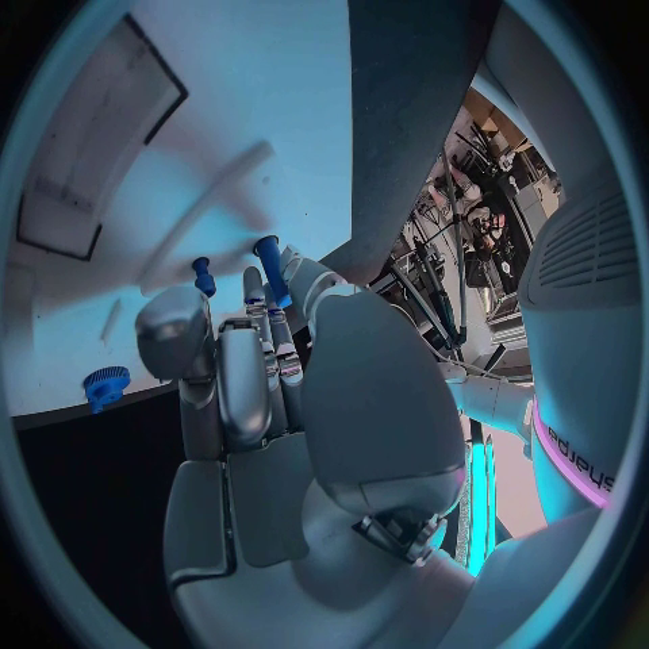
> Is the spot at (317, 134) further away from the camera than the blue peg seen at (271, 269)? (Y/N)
N
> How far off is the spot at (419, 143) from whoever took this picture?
5.0 inches
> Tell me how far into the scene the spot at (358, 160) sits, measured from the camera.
4.6 inches
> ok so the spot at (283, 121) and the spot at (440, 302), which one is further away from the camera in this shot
the spot at (440, 302)
